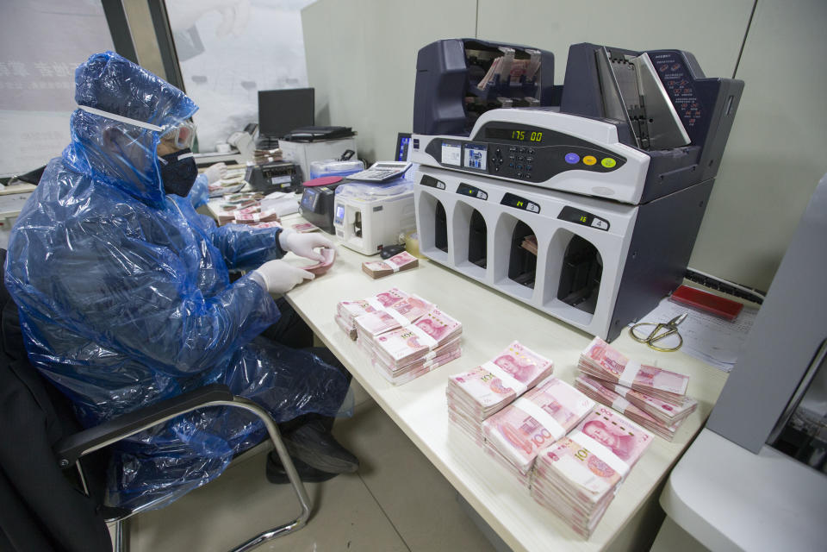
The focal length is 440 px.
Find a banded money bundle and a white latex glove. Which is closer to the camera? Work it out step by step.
Banded money bundle: at (587, 468), depth ~ 55.2 cm
White latex glove: at (281, 276), depth ~ 101.5 cm
Compare the depths: 55.2 < 101.5
Closer to the camera: banded money bundle
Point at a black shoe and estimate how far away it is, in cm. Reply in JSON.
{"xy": [320, 448], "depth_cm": 115.8}
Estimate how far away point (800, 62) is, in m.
0.848
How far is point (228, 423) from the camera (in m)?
0.923
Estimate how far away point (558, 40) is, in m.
1.195
